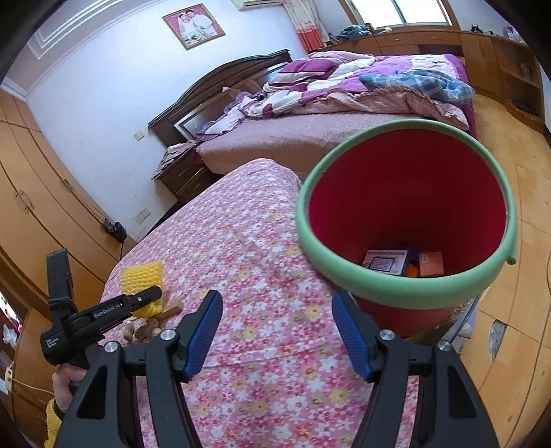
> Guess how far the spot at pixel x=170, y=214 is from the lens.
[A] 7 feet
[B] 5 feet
A
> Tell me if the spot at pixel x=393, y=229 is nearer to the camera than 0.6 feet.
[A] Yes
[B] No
B
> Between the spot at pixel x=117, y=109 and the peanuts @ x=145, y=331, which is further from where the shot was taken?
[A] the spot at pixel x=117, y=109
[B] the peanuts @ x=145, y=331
A
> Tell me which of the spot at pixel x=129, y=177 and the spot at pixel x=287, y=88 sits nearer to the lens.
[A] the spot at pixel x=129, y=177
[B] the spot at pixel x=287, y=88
B
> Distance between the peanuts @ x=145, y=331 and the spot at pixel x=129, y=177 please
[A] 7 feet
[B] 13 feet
A
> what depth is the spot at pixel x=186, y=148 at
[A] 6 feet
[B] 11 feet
A
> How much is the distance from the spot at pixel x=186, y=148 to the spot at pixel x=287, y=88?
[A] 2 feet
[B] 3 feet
B
